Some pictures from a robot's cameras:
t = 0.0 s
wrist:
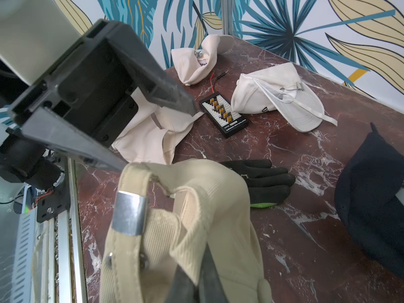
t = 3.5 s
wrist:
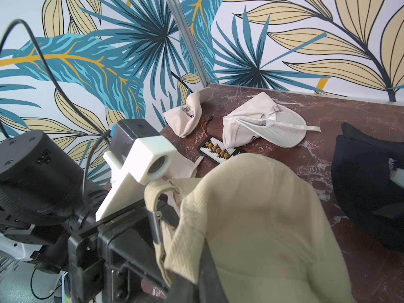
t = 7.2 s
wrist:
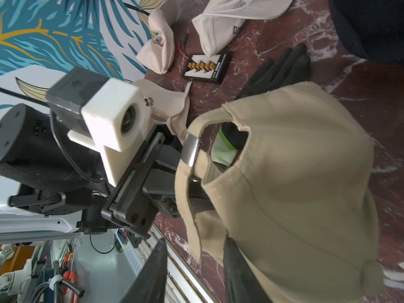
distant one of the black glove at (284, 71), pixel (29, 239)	pixel (29, 239)
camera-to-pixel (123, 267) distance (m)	0.491
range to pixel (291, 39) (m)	0.327
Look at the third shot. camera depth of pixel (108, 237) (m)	0.573
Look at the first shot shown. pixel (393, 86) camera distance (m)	0.406
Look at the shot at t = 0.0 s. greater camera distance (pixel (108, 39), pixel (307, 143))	pixel (307, 143)
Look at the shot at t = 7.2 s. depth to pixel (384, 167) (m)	0.220
